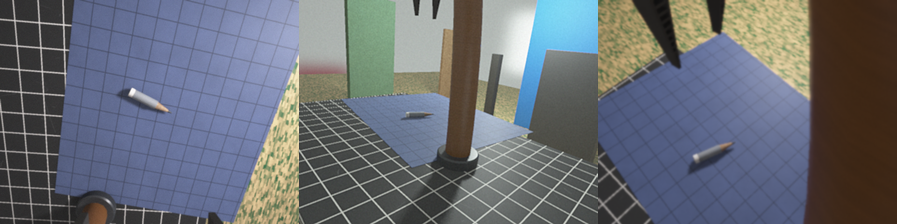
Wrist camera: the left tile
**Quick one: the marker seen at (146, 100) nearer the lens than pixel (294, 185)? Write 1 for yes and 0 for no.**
1

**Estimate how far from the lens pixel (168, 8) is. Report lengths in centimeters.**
Pixel (168, 8) sits about 35.5 centimeters away.

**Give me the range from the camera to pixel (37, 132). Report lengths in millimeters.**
Roughly 414 millimeters from the viewpoint.

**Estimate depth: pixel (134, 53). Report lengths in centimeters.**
The camera is 37.4 centimeters from pixel (134, 53).

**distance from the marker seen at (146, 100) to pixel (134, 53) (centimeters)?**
Roughly 9.4 centimeters.

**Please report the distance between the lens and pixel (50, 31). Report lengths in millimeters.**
Somewhere near 364 millimeters.

